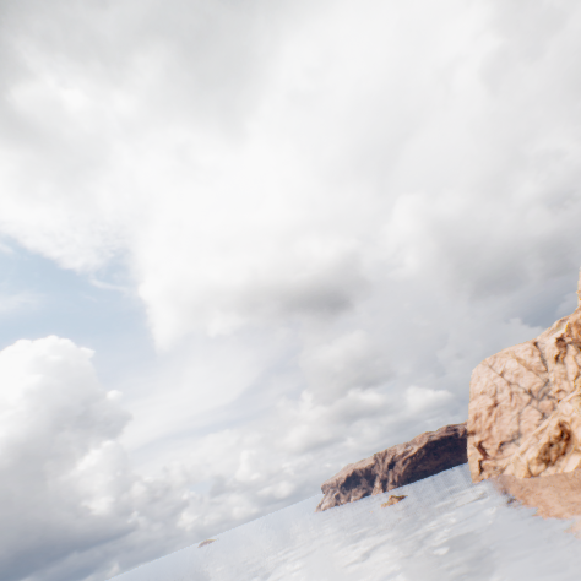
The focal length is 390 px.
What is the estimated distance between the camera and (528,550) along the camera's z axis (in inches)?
1442

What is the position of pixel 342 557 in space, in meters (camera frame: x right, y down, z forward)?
(9.48, 48.32, 65.90)

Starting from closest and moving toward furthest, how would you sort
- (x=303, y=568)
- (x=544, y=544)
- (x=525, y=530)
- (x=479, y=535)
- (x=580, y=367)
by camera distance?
(x=544, y=544), (x=525, y=530), (x=479, y=535), (x=303, y=568), (x=580, y=367)

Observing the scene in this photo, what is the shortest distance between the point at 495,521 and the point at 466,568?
1619cm

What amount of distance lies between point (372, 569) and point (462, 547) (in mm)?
13567

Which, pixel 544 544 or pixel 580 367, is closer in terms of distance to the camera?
pixel 544 544

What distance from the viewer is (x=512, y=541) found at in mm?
41118

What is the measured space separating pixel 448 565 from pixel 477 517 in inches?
771

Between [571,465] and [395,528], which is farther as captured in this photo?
[395,528]

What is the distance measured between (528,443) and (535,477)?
7.48 meters

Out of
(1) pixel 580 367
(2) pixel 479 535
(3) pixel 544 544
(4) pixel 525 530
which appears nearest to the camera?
(3) pixel 544 544

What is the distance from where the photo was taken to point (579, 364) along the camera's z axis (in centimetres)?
7564

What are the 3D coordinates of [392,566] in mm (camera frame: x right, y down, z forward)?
(13733, 37092, 48625)

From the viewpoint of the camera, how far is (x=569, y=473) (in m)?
62.3

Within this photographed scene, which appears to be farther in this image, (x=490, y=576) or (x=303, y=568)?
(x=303, y=568)

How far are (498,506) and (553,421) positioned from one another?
24.6m

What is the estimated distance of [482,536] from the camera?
4707 centimetres

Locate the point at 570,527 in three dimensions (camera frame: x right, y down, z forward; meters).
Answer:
(29.59, 25.16, 38.69)

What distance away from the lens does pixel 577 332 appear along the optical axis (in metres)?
75.5

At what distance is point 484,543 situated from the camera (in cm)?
4400

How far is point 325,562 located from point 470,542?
3209 centimetres

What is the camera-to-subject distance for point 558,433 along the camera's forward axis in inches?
2759

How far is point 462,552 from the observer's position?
4394 cm
